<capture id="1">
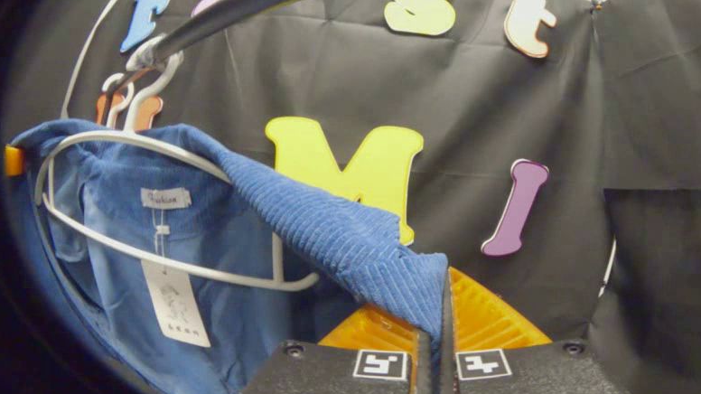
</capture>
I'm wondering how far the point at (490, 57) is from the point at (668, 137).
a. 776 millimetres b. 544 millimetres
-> b
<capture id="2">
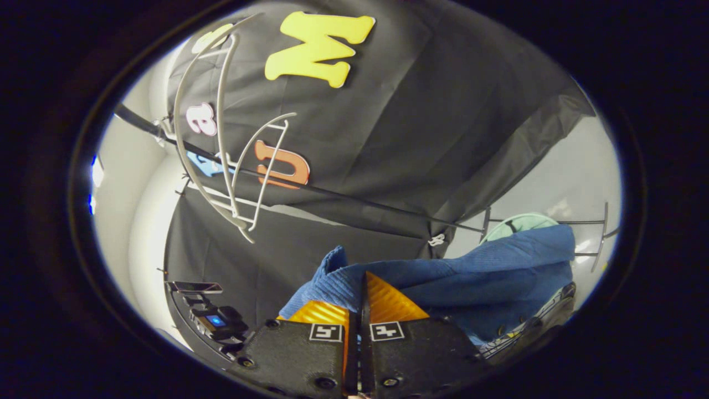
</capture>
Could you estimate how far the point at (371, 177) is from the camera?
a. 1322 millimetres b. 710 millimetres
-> b
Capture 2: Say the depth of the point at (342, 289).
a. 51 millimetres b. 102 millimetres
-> b
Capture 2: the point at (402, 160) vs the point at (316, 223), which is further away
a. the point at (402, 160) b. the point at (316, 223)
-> b
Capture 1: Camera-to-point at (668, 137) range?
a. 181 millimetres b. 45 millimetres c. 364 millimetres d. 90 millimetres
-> c
